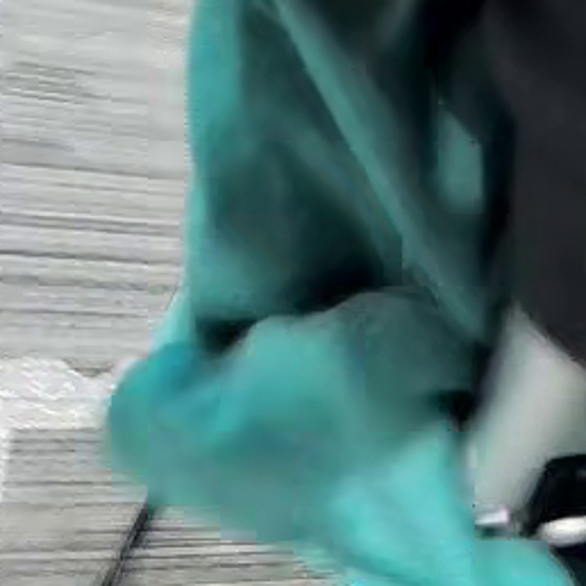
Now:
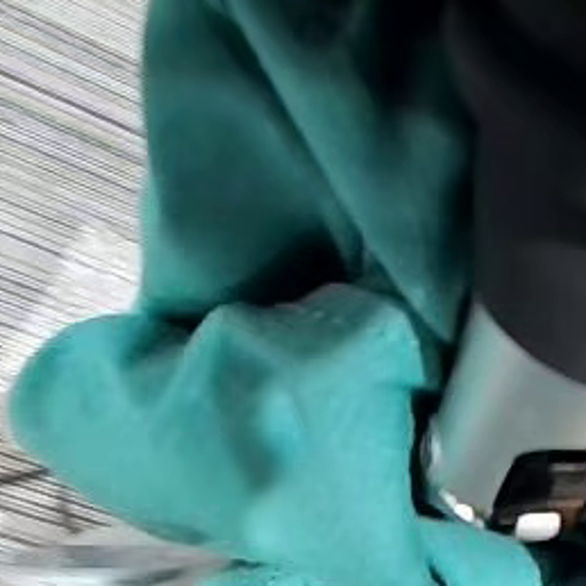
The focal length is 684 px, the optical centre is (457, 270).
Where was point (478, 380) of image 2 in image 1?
moved
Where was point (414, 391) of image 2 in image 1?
moved
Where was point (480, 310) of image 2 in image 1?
moved
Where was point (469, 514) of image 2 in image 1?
moved
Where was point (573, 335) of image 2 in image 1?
on the gripper
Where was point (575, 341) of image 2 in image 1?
on the gripper
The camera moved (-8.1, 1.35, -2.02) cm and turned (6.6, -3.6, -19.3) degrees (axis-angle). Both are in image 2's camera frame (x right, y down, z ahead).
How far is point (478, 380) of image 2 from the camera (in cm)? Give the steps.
In image 1: it moved, so can't triangulate
Estimated depth: about 7.9 cm
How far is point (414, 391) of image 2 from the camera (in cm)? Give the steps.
In image 1: it moved, so can't triangulate
Estimated depth: about 8.1 cm
